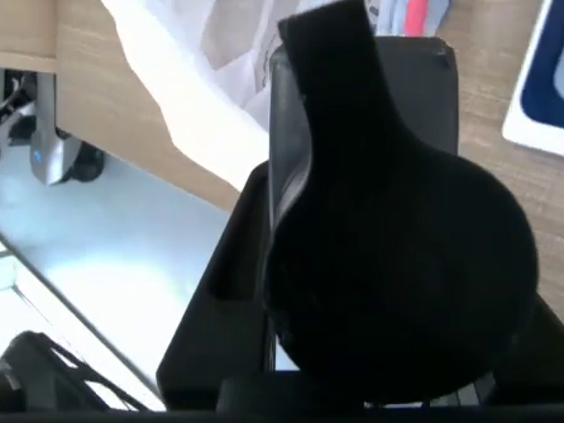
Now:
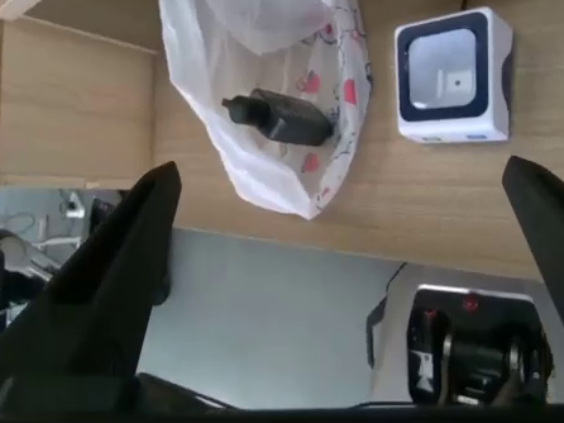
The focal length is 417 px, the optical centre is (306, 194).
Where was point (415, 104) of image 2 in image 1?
out of view
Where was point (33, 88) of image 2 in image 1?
out of view
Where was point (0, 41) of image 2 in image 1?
out of view
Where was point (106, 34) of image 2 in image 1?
out of view
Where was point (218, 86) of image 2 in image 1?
out of view
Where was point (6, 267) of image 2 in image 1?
out of view
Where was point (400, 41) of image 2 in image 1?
out of view
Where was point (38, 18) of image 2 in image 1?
out of view
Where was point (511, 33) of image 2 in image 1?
out of view
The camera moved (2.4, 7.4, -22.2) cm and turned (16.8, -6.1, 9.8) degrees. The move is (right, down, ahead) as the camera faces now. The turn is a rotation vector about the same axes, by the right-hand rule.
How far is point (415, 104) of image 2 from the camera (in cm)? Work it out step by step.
Match in image 1: out of view, so can't triangulate
Estimated depth ≈ 40.1 cm
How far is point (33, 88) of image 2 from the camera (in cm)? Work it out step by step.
Match in image 1: out of view, so can't triangulate
Estimated depth ≈ 66.9 cm
